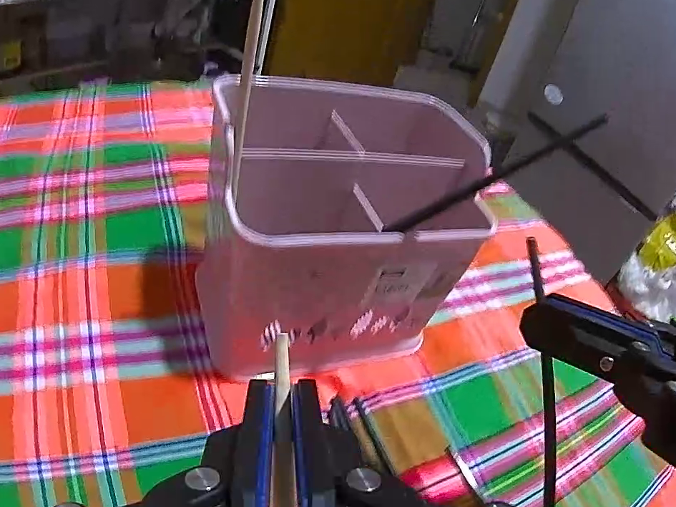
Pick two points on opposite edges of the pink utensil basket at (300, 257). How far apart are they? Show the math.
Physical span ≈ 17.2 cm
Edge pixels: (335, 365), (360, 86)
Apparent span = √((360 - 335)² + (365 - 86)²) = 280 px
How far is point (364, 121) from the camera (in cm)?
25.3
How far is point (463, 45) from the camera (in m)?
3.29
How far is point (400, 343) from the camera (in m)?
0.29
